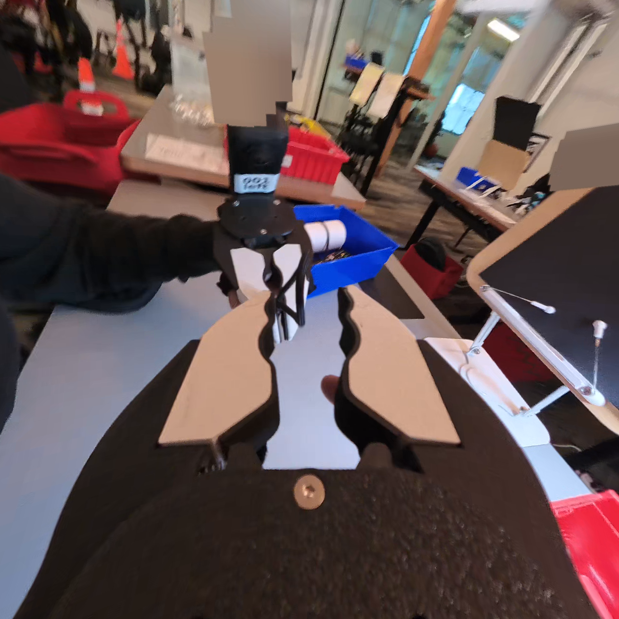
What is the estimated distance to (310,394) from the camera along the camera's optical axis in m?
0.39

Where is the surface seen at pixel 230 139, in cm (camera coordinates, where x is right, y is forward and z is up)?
(-5.6, 18.5, 12.1)

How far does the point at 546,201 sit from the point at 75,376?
735 millimetres

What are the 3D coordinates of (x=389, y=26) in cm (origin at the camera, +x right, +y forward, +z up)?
(154.0, 497.2, 541.0)

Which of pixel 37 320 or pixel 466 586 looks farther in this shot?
pixel 37 320

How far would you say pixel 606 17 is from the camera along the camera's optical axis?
10.418 ft

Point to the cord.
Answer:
(291, 298)

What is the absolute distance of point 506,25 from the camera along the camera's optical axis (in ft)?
13.25

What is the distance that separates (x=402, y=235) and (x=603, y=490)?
2.45m

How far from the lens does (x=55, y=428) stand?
0.916ft

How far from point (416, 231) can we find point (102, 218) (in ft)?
8.86

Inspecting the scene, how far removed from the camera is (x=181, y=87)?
118.4 centimetres

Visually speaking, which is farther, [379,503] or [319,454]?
[319,454]

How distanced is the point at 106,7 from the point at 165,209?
612.1 cm

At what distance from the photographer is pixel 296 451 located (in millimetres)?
329

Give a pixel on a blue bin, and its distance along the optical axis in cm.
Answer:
[348, 268], 54.9 cm

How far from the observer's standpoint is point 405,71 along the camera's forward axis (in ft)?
15.89

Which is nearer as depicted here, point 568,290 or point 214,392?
point 214,392

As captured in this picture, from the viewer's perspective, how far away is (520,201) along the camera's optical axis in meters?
1.86

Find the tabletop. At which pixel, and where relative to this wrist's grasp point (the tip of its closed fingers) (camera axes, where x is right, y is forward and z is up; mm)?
[100,351], offset (-282, 207, -66)
